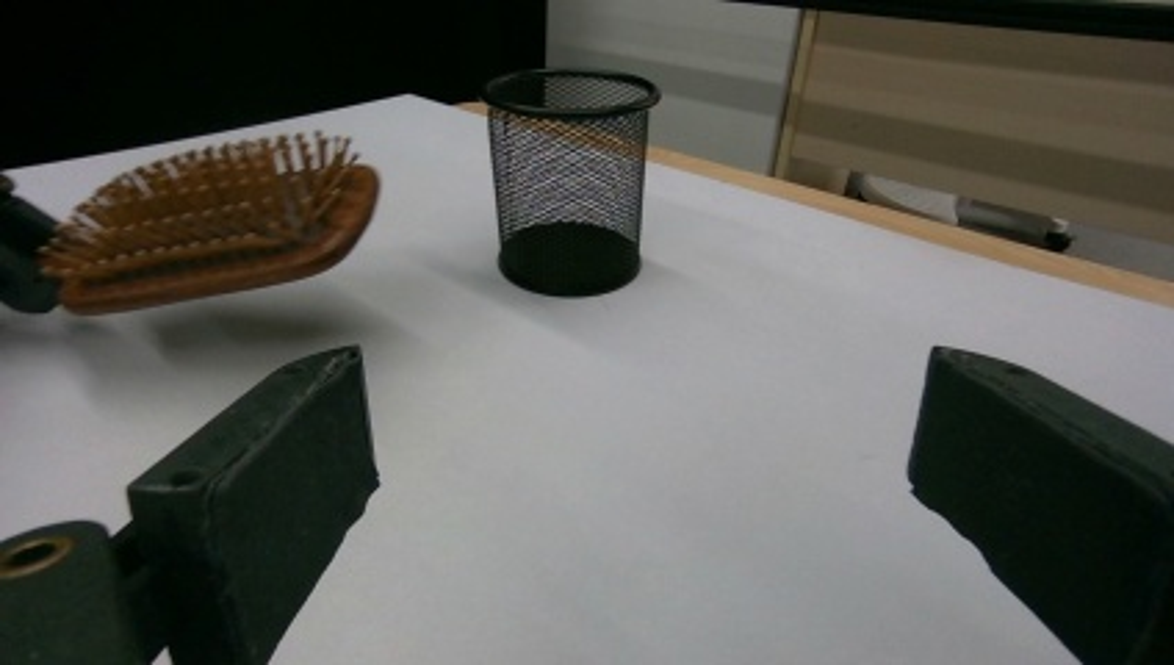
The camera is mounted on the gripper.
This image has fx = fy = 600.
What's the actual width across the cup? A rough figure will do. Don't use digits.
Eight centimetres
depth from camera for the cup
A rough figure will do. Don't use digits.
Twenty-eight centimetres
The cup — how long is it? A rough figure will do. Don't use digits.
Twelve centimetres
